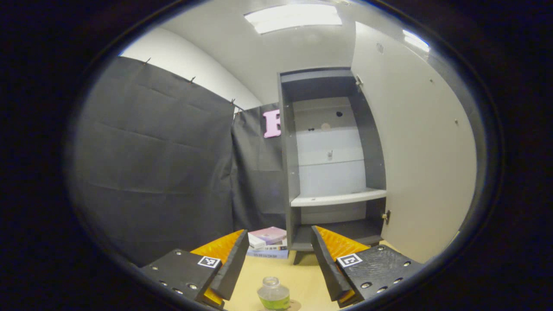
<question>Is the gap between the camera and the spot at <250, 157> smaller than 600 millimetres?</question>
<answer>No.</answer>
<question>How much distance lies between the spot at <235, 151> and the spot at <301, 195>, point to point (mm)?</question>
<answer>879</answer>
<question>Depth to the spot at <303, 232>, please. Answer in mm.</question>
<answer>573</answer>
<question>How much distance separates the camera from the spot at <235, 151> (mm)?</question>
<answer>1325</answer>
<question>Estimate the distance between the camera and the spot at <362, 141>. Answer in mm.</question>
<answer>657</answer>
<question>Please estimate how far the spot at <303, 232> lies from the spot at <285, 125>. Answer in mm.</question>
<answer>568</answer>
